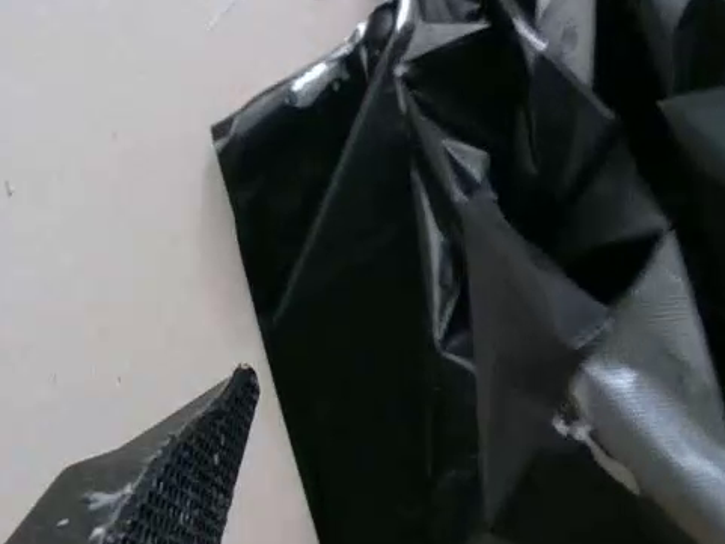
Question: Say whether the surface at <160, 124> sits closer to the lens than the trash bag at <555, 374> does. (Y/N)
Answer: N

